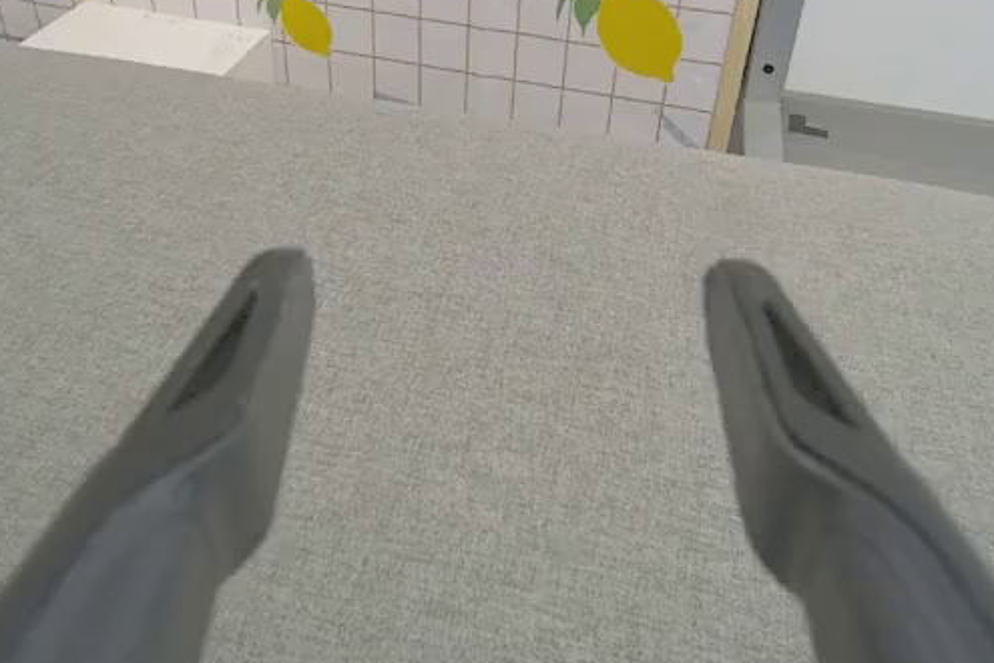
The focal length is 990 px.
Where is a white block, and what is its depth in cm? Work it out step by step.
Pixel: (155, 31)
Edges: (48, 23), (268, 56)
Size in pixels = √((268 - 48)² + (56 - 23)²) = 222 px
Actual size ≈ 24.1 cm
Depth = focal length × actual size / size in pixels = 990 × 24.1 / 222 = 107.5 cm
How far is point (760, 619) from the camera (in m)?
0.246
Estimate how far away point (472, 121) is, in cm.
45.7
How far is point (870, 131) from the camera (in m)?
1.149
